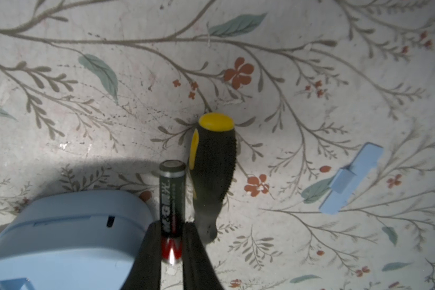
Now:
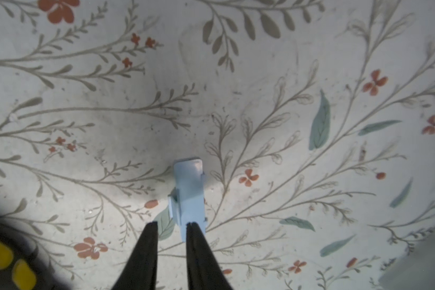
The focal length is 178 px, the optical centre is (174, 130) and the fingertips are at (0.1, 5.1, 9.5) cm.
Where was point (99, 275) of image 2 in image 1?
[242, 212]
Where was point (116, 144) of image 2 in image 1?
[346, 108]
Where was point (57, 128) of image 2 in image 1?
[325, 72]
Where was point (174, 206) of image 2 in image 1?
[342, 178]
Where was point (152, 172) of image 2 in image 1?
[347, 143]
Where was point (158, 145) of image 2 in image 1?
[368, 123]
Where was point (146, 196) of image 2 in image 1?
[328, 160]
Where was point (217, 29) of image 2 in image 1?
out of view
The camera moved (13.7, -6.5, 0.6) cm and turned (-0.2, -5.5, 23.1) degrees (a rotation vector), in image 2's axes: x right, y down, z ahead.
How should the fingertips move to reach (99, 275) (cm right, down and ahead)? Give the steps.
Match in image 1: (242, 212)
Lens distortion: small
Corrected for the turn = (242, 212) rotated by (0.2, 5.5, -23.1) degrees = (290, 177)
Parallax in x = 290 - 99 = 191 px
Pixels from centre = 290 - 174 = 116 px
Depth = (focal length · move right - pixels from centre · move ahead) / parallax = (178 · 13.7 - 116 · 0.6) / 191 = (2438.6 - 69.6) / 191 = 2369 / 191 = 12.4 cm
Right of the camera ≈ -5.2 cm
Down from the camera ≈ 9.4 cm
From the fingertips = (right, down, depth) - fingertips = (-5.2, 9.4, 12.4) - (0.1, 5.1, 9.5) = (-5.3, 4.3, 2.9) cm
Between the fingers? no
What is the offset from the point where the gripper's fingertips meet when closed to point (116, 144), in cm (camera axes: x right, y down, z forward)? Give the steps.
Match in image 1: (346, 108)
Lens distortion: small
Corrected for the turn = (346, 108) rotated by (0.2, 5.5, -23.1) degrees = (356, 29)
Parallax in x = 356 - 116 = 240 px
Pixels from centre = 356 - 174 = 182 px
Depth = (focal length · move right - pixels from centre · move ahead) / parallax = (178 · 13.7 - 182 · 0.6) / 240 = (2438.6 - 109.2) / 240 = 2329.4 / 240 = 9.7 cm
Right of the camera = (x - centre x) · depth / focal length = (116 - 174) · 9.7 / 178 = -3.2 cm
Down from the camera = (y - centre y) · depth / focal length = (144 - 130) · 9.7 / 178 = 0.8 cm
From the fingertips = (right, down, depth) - fingertips = (-3.2, 0.8, 9.7) - (0.1, 5.1, 9.5) = (-3.3, -4.3, 0.2) cm
Between the fingers? no
